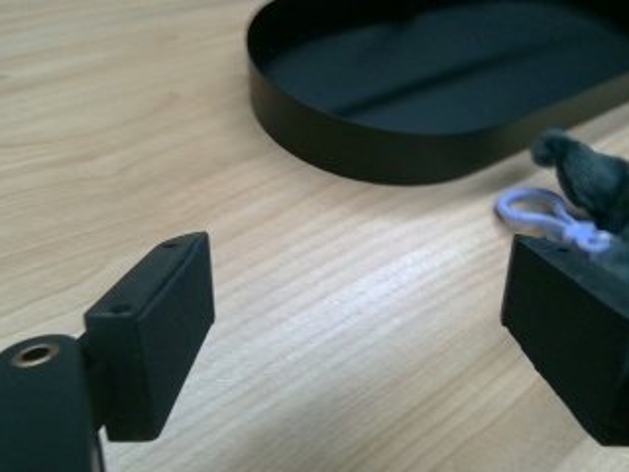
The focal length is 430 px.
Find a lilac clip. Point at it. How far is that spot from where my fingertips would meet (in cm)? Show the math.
Where the fingertips would meet: at (355, 264), depth ≈ 11.4 cm
Lilac clip: at (571, 231), depth ≈ 16.3 cm
Ahead = object depth − fingertip depth = 16.3 − 11.4 = 4.9 cm
Right of the fingertips ≈ 8.8 cm
Down from the fingertips ≈ -1.0 cm
Distance = √(ahead² + right² + down²) = √(4.9² + 8.8² + (-1.0)²) = 10.1 cm
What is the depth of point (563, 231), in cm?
16.8
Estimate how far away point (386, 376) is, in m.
0.142
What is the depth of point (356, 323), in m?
0.154
